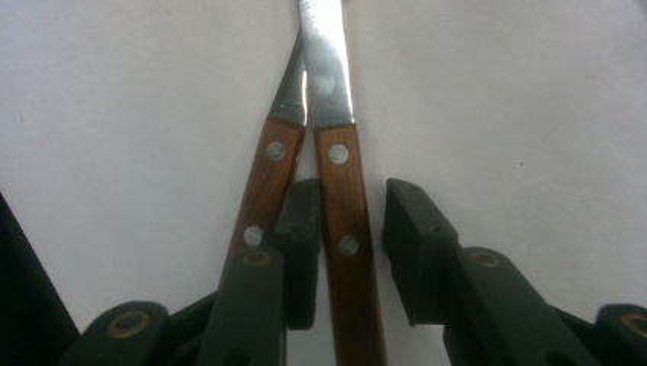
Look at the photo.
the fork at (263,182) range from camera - 9.5 cm
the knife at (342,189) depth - 8.7 cm
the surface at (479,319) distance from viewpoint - 5.5 cm
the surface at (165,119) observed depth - 11.4 cm
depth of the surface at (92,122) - 11.5 cm
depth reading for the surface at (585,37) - 11.3 cm
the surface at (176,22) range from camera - 11.6 cm
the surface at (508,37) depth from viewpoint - 11.3 cm
